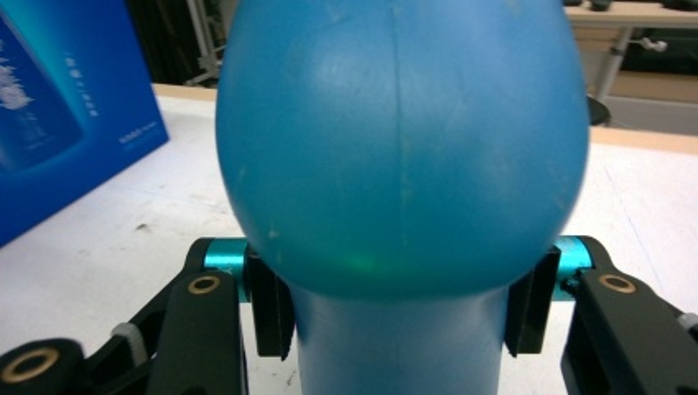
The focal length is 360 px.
[request] Between the spot at pixel <74, 167> and the bottle at <395, 148>, which is further from where the shot was taken?
[reply] The spot at pixel <74, 167>
[request] Find the distance between the spot at pixel <71, 94> and the camera. A rough figure will do.
[reply] 30 centimeters
[request] Between the bottle at <395, 148> and the spot at pixel <600, 68>, what's the distance? A rough figure will do.
[reply] 189 centimeters
[request] How far away does the spot at pixel <40, 231> sit from the point where this was shot? A rough figure will do.
[reply] 29 centimeters
[request] Tell me how far into the scene the spot at pixel <88, 218> sits, measured from the camera. A rough figure will do.
[reply] 30 centimeters
[request] How far does the camera sit from the spot at pixel <600, 68>? A rough figure will do.
[reply] 151 centimeters
